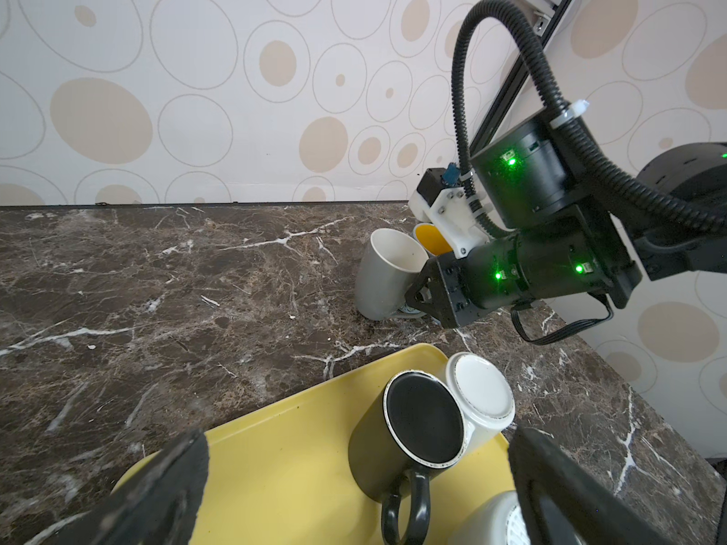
<question>Does the grey speckled mug @ column 384, row 299 miss out on being the less distant of it and the back black mug @ column 408, row 434 from the lens?</question>
<answer>yes</answer>
<question>Considering only the grey speckled mug @ column 384, row 299 and the back black mug @ column 408, row 434, is the grey speckled mug @ column 384, row 299 in the background or the foreground?</question>
<answer>the background</answer>
